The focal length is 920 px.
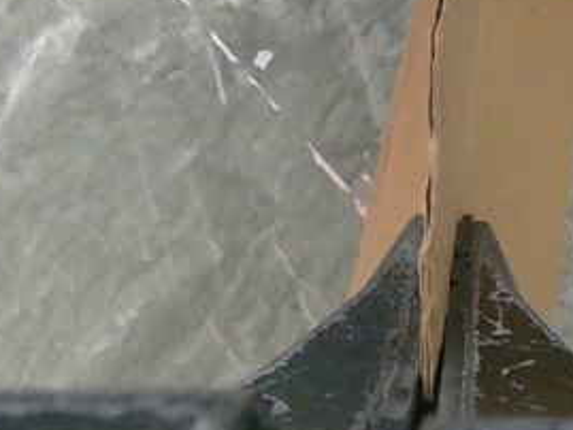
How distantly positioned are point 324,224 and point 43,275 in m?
0.095

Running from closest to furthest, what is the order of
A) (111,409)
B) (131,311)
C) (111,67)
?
1. (111,409)
2. (131,311)
3. (111,67)

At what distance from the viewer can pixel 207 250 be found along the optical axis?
33.8 cm

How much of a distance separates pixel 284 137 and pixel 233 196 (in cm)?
2.9

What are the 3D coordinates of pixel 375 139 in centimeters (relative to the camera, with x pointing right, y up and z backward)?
(3.4, 2.8, -34.7)

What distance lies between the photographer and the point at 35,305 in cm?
33.5

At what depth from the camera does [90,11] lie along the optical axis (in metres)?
0.363

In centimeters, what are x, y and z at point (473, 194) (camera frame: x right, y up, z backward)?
(3.1, 0.3, -14.9)

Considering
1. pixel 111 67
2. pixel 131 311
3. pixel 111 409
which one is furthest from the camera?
pixel 111 67

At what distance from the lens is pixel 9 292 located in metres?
0.336

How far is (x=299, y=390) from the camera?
8.3 centimetres

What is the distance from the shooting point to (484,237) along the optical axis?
128mm

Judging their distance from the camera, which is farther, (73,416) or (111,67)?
(111,67)

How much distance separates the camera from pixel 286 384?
0.279ft

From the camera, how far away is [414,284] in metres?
0.110

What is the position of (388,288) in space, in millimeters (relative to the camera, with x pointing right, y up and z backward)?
(12, -9, -109)

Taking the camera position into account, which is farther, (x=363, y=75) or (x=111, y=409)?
(x=363, y=75)

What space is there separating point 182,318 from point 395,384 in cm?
25.3

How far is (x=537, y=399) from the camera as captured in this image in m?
0.077

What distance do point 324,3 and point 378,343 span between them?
11.22 inches

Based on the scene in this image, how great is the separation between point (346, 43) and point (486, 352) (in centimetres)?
27.9

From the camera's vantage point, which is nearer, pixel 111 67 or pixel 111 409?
pixel 111 409

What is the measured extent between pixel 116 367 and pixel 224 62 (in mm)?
115
